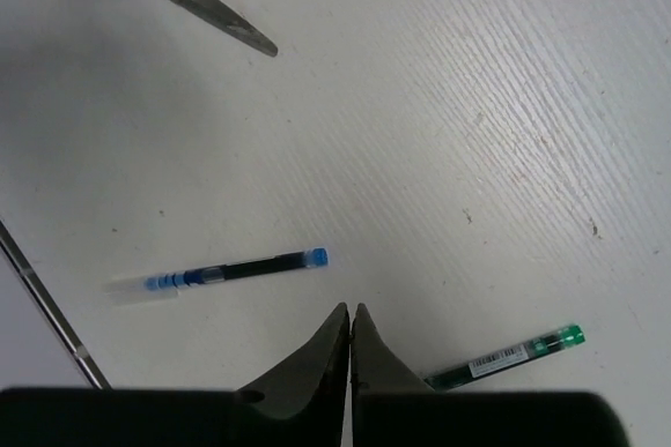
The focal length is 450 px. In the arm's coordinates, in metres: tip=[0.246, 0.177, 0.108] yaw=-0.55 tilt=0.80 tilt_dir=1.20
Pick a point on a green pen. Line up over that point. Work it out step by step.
Green pen: at (569, 336)
Spot straight below the gripper: (392, 275)
Offset right in the image ≈ 0.091 m
Offset up in the image ≈ -0.028 m
Image right, in the arm's axes = (cos(yaw), sin(yaw)) = (cos(-0.55), sin(-0.55)) = (0.853, -0.523)
Image up, in the arm's axes = (-sin(yaw), cos(yaw)) = (0.523, 0.853)
Move = offset right × image right + offset up × image up = 0.091 × (0.853, -0.523) + (-0.028) × (0.523, 0.853) = (0.063, -0.071) m
Goal = tip + move = (0.246, 0.177) + (0.063, -0.071) = (0.309, 0.106) m
Length of the move = √(0.063² + (-0.071)²) = 0.095 m
Lined up to begin with (within 0.02 m)? 0.095 ≥ 0.02, so no
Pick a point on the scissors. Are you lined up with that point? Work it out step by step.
Scissors: at (222, 14)
Spot straight below the gripper: (392, 275)
Offset right in the image ≈ -0.093 m
Offset up in the image ≈ 0.141 m
Image right, in the arm's axes = (cos(yaw), sin(yaw)) = (cos(-0.55), sin(-0.55)) = (0.853, -0.523)
Image up, in the arm's axes = (-sin(yaw), cos(yaw)) = (0.523, 0.853)
Move = offset right × image right + offset up × image up = -0.093 × (0.853, -0.523) + 0.141 × (0.523, 0.853) = (-0.006, 0.169) m
Goal = tip + move = (0.246, 0.177) + (-0.006, 0.169) = (0.240, 0.346) m
Length of the move = √((-0.006)² + 0.169²) = 0.169 m
Lined up (within 0.02 m)? 0.169 ≥ 0.02, so no
